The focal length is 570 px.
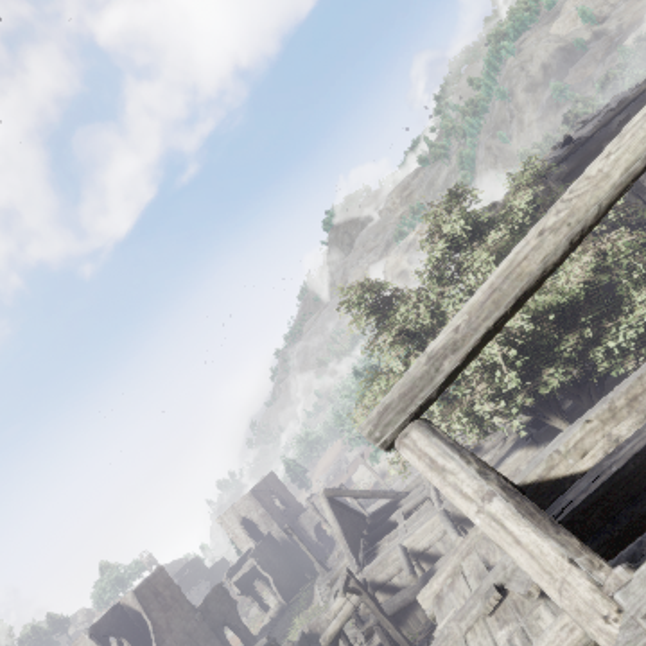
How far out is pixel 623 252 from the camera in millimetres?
17079

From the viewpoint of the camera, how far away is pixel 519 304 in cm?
641

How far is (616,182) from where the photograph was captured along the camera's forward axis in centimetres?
622

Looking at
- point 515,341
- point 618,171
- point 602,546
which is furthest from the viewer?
point 515,341

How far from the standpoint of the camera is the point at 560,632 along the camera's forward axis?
6.34 meters

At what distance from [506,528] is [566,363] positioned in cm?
1347

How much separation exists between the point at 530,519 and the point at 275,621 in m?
52.6

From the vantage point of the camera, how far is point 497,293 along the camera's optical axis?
6.37m

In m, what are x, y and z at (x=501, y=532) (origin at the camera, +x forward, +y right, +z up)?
(4.87, 1.41, -1.72)

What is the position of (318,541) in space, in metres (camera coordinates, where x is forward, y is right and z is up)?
(59.66, -0.75, -22.98)

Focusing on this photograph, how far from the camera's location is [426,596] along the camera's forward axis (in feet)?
35.0

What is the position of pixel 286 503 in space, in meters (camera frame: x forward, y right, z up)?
(62.61, -4.34, -20.07)

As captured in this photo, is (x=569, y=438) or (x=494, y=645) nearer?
(x=494, y=645)

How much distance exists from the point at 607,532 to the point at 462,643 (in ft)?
8.17

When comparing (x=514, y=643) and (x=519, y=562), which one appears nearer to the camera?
(x=519, y=562)

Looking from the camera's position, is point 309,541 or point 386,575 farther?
point 309,541

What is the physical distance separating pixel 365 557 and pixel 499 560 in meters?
19.5

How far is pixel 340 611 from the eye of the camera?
80.9ft

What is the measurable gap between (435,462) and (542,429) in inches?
790

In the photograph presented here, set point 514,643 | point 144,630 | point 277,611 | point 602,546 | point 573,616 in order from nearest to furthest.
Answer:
point 573,616 < point 514,643 < point 602,546 < point 144,630 < point 277,611

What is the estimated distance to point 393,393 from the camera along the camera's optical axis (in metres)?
6.56

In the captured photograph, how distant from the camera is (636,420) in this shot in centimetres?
1046

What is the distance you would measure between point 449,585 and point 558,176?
18560 mm
